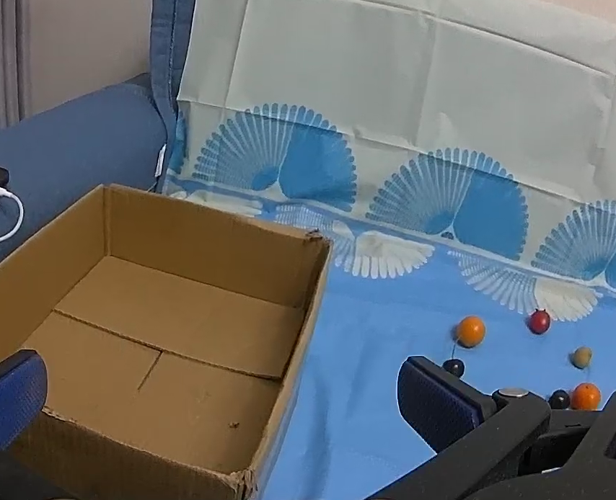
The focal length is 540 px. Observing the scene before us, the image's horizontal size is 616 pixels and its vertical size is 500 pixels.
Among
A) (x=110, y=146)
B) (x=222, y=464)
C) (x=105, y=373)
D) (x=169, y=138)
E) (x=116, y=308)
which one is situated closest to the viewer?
(x=222, y=464)

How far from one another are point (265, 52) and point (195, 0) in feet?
0.506

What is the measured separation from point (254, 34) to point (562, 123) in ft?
1.692

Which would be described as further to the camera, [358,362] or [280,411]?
[358,362]

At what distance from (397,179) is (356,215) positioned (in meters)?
0.089

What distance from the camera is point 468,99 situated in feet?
2.622

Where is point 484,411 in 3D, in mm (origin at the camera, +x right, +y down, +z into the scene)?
(34, 30, 95)

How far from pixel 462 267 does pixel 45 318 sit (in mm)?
598

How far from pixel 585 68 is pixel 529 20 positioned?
11.9 centimetres

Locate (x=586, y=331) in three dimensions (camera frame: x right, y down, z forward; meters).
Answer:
(0.420, 0.121, 0.727)

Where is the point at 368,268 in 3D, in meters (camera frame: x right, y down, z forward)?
(0.088, 0.027, 0.786)

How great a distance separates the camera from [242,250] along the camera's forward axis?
611mm

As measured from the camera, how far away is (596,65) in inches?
29.57

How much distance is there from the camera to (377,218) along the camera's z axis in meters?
0.868

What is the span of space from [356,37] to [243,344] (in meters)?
0.510

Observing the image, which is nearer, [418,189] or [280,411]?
[280,411]

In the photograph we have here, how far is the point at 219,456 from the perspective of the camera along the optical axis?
0.432 metres

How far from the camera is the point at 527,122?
0.795m

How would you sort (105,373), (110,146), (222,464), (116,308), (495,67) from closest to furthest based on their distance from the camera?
(222,464) < (105,373) < (116,308) < (110,146) < (495,67)

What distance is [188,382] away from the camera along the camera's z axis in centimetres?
50.3

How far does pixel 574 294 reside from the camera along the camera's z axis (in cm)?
80.4

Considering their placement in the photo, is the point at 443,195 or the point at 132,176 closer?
the point at 132,176

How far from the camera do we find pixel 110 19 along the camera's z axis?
3.359ft
